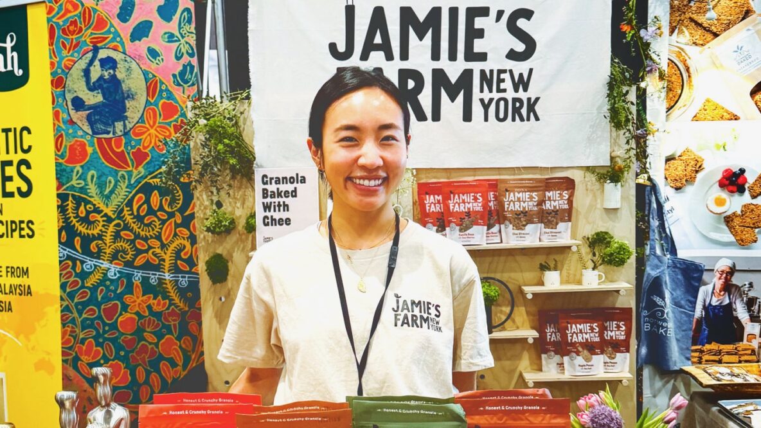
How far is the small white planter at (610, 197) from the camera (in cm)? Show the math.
Edges: (611, 182), (611, 209)
Real size ≈ 15.0 cm
Size in pixels = 209 - 182 = 27 px
Focal length ≈ 550 px
Depth = focal length · real size / size in pixels = 550 · 15.0 / 27 = 305.6 cm
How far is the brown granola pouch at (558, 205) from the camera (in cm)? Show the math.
Edges: (560, 176), (555, 241)
Real size ≈ 36.0 cm
Size in pixels = √((560 - 555)² + (241 - 176)²) = 65 px
Depth = focal length · real size / size in pixels = 550 · 36.0 / 65 = 304.6 cm
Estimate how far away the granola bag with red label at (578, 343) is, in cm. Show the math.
Edges: (580, 309), (583, 375)
Real size ≈ 36.7 cm
Size in pixels = √((583 - 580)² + (375 - 309)²) = 66 px
Depth = focal length · real size / size in pixels = 550 · 36.7 / 66 = 305.8 cm
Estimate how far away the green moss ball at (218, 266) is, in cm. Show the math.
Edges: (216, 252), (216, 284)
Real size ≈ 17.8 cm
Size in pixels = 284 - 252 = 32 px
Depth = focal length · real size / size in pixels = 550 · 17.8 / 32 = 305.9 cm
